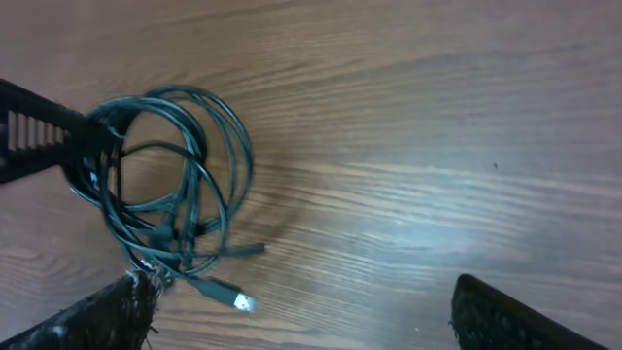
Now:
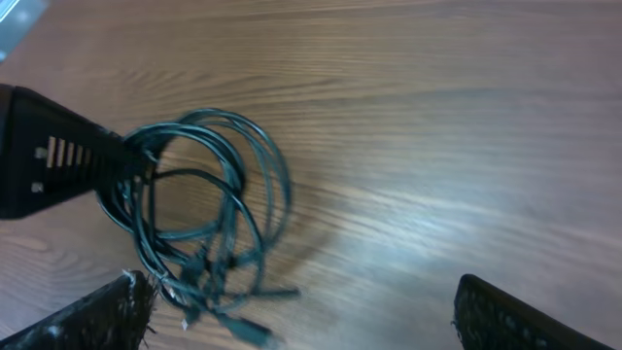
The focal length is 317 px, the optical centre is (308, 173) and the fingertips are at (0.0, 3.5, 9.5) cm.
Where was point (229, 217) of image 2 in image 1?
[193, 185]
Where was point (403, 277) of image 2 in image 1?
[379, 245]
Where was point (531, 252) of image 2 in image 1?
[502, 207]
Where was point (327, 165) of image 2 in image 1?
[298, 145]
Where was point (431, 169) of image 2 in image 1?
[398, 138]
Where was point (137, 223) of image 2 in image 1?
[105, 197]
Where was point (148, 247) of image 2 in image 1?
[117, 220]
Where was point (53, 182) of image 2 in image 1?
[16, 157]
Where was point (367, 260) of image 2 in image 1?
[342, 231]
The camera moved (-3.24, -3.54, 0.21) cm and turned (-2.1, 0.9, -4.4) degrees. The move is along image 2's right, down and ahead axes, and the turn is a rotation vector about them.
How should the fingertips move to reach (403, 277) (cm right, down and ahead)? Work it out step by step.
Same point in image 1: (379, 245)
Lens distortion: small
With the camera's turn undone = (379, 245) rotated by (2.1, -0.9, 4.4) degrees = (368, 238)
Shift in y = 238 - 277 = -39 px
Pixels from centre = 238 - 173 = 65 px
Depth = (focal length × move down - pixels from centre × move ahead) / shift = (317 × (-3.54) - 65 × 0.21) / (-39) = (-1122.18 - 13.65) / (-39) = -1135.83 / (-39) = 29.1 cm
Right of the camera = (x - centre x) × depth / focal length = (403 - 308) × 29.1 / 317 = 8.7 cm
Down from the camera = (y - centre y) × depth / focal length = (277 - 173) × 29.1 / 317 = 9.5 cm
From the fingertips = (right, down, depth) - fingertips = (8.7, 9.5, 29.1) - (0.0, 3.5, 9.5) = (8.7, 6.0, 19.6) cm
Between the fingers? no
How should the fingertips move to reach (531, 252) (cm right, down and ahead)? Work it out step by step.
Same point in image 1: (502, 207)
Lens distortion: small
With the camera's turn undone = (502, 207) rotated by (2.1, -0.9, 4.4) degrees = (492, 209)
Shift in y = 209 - 252 = -43 px
Pixels from centre = 209 - 173 = 36 px
Depth = (focal length × move down - pixels from centre × move ahead) / shift = (317 × (-3.54) - 36 × 0.21) / (-43) = (-1122.18 - 7.56) / (-43) = -1129.74 / (-43) = 26.3 cm
Right of the camera ≈ 18.8 cm
Down from the camera ≈ 6.6 cm
From the fingertips = (right, down, depth) - fingertips = (18.8, 6.6, 26.3) - (0.0, 3.5, 9.5) = (18.8, 3.1, 16.8) cm
Between the fingers? no
